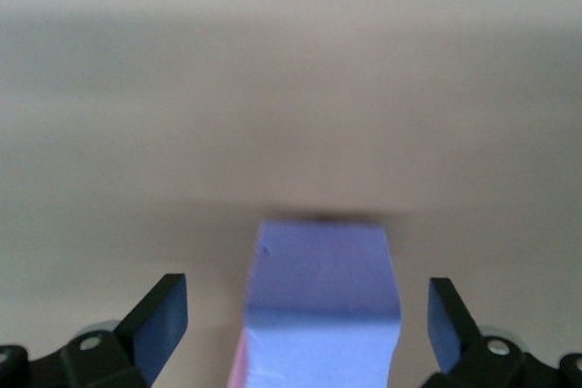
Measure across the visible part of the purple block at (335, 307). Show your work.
Actual span ≈ 5.5 cm
Opposite edges: (245, 306), (399, 309)
Span in pixels = √((399 − 245)² + (309 − 306)²) = 154 px
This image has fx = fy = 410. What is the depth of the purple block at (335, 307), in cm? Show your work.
Distance = focal length × actual span / span in pixels = 410 × 5.5 / 154 = 14.6 cm
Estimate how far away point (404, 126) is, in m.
0.18
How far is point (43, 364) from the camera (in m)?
0.10
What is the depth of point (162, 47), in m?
0.16
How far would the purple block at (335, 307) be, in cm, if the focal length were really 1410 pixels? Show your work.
Distance = focal length × actual span / span in pixels = 1410 × 5.5 / 154 = 50.4 cm
